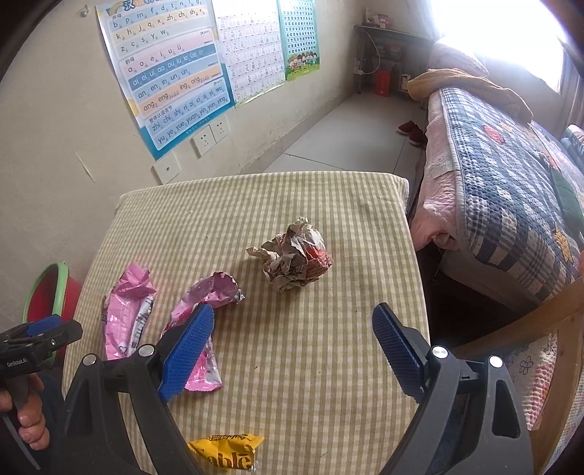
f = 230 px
At what distance from the camera does the smaller wrapper at <208, 296> appear, in mm? Tell me briefly. (Use n/a if it's out of view.)
Answer:
Looks like 210 millimeters.
quick q: the surface at <224, 125> farther from cam than the surface at <221, 411>? Return a boolean.
Answer:
true
